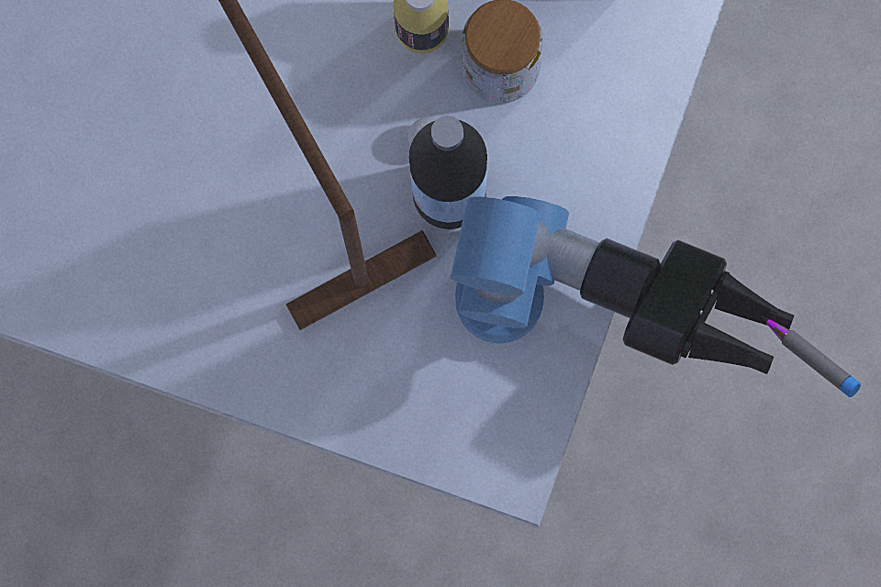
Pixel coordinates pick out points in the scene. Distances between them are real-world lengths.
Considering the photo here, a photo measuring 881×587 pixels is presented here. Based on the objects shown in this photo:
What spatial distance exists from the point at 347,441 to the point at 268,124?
342mm

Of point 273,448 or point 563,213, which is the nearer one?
point 563,213

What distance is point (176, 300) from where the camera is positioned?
9.655 ft

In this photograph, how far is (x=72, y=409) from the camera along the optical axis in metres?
3.62

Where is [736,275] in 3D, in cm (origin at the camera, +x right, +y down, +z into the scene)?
(37.6, -2.3, 363.6)

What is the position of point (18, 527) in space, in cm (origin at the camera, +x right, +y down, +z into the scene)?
(-53.0, 29.5, 359.4)

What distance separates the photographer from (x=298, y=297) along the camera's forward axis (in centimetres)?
293.1

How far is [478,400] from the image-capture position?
2.92 metres

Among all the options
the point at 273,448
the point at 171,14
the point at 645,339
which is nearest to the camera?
the point at 645,339

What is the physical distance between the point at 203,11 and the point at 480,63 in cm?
32.9

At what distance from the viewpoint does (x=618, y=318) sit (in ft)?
11.90

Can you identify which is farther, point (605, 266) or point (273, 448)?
point (273, 448)

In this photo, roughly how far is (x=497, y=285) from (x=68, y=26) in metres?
0.64

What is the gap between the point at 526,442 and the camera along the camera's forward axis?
114.82 inches

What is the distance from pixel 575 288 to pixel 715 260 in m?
0.14

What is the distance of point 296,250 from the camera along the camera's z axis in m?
2.95

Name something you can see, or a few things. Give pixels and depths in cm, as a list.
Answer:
- marker (815, 359): 281.4 cm

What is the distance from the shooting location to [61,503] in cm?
359.9
